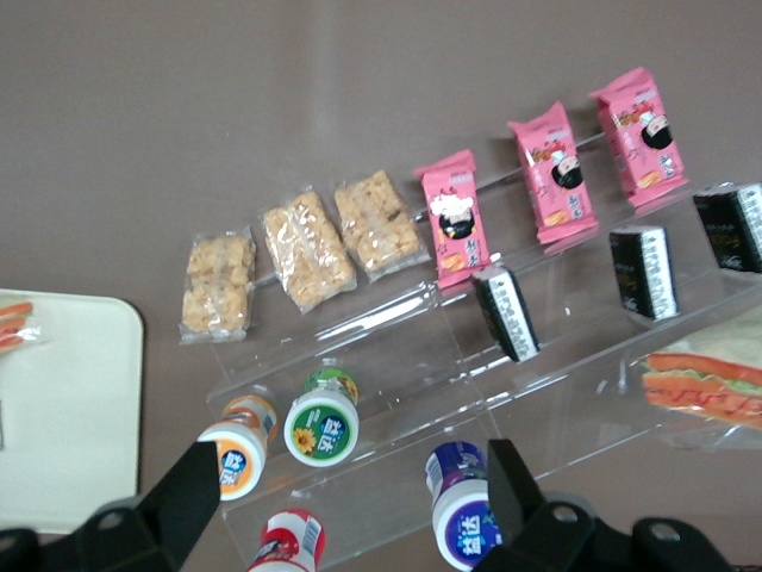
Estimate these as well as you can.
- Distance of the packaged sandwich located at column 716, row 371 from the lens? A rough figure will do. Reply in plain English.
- It's 312 mm away.
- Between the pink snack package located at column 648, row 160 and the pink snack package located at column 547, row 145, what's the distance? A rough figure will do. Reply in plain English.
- My estimate is 100 mm.
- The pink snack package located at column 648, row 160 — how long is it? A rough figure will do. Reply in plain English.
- It's 120 mm long.
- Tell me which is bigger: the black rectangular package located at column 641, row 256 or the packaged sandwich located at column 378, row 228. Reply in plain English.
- I think the packaged sandwich.
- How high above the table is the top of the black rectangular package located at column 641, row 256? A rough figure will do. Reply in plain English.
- It reaches 144 mm.
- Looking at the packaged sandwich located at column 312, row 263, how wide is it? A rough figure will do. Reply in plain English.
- Roughly 73 mm.
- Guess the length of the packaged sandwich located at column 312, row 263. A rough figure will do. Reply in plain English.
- About 107 mm.
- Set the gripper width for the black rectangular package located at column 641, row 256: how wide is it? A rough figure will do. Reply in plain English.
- Something like 44 mm.
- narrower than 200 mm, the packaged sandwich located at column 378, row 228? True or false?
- True.
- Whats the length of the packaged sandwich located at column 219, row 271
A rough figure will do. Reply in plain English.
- around 114 mm
